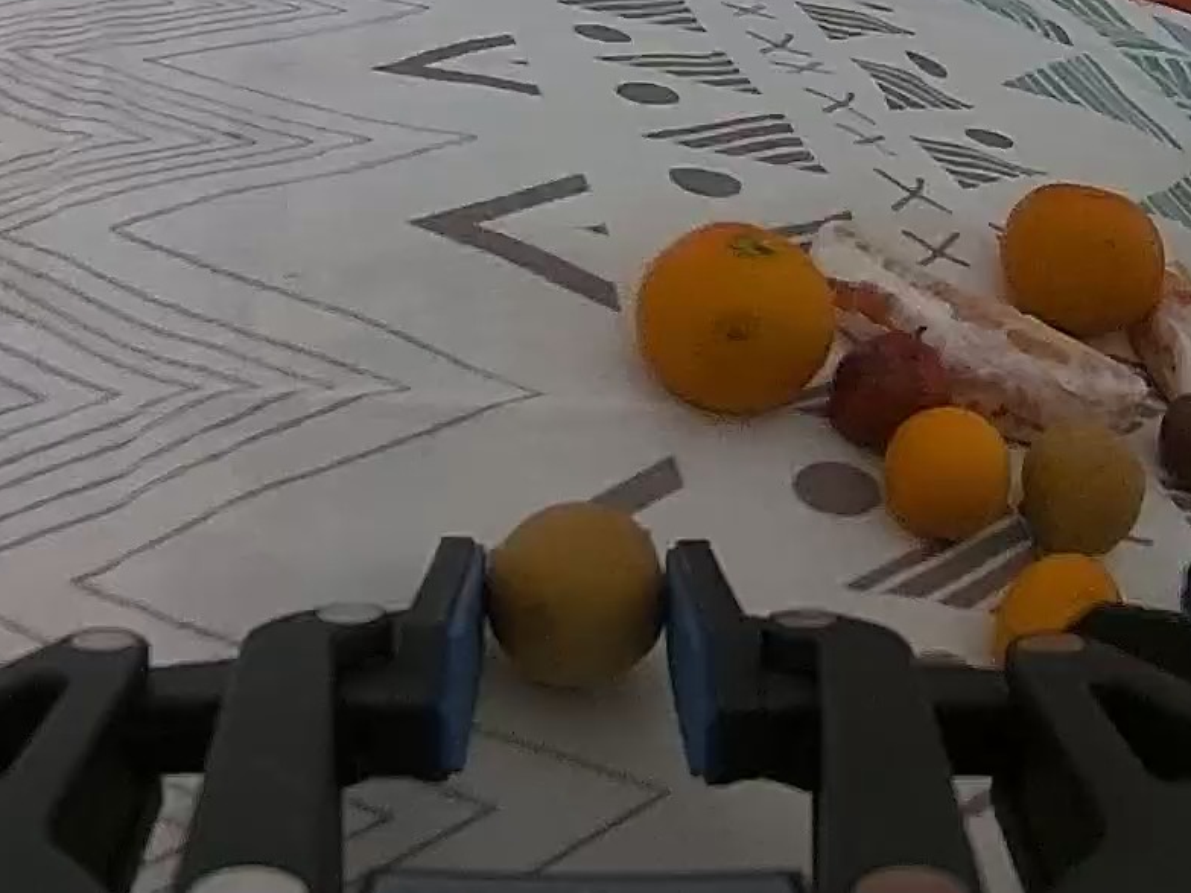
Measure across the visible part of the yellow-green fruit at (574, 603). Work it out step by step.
Physical size ≈ 2.5 cm
Opposite edges: (574, 502), (574, 691)
Size in pixels = 691 − 502 = 189 px
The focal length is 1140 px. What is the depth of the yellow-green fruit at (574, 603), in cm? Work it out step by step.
Distance = focal length × physical size ÷ size in pixels = 1140 × 2.5 ÷ 189 = 15.1 cm
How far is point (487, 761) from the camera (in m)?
0.145
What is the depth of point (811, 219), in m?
0.276
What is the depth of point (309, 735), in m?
0.080
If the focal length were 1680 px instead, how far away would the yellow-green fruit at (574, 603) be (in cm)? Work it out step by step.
Distance = focal length × physical size ÷ size in pixels = 1680 × 2.5 ÷ 189 = 22.2 cm
